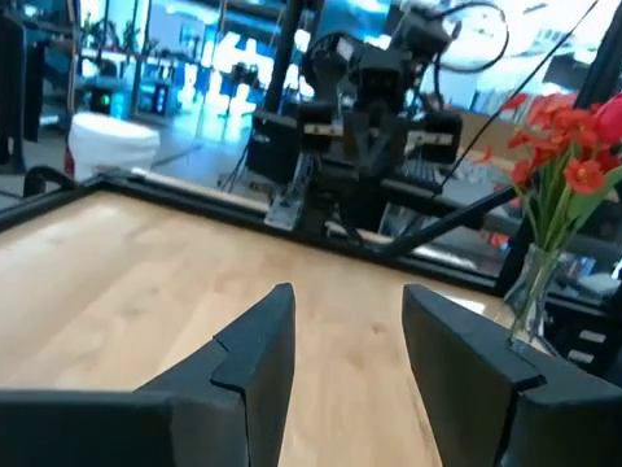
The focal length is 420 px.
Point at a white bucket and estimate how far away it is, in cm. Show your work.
Position in the image: (109, 143)
Edge pixels: (68, 148), (158, 133)
Span in the image = sqrt((158 - 68)^2 + (148 - 133)^2) = 91 px
Physical span: about 46.2 cm
Distance from the camera = focal length * physical span / span in the image = 420 * 46.2 / 91 = 213.2 cm
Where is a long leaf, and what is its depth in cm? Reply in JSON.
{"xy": [579, 208], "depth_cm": 45.8}
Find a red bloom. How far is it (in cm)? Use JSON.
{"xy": [582, 173], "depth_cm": 39.3}
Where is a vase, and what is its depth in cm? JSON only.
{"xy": [524, 299], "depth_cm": 53.4}
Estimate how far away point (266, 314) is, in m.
0.086
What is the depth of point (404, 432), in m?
0.360
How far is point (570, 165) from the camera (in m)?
0.409
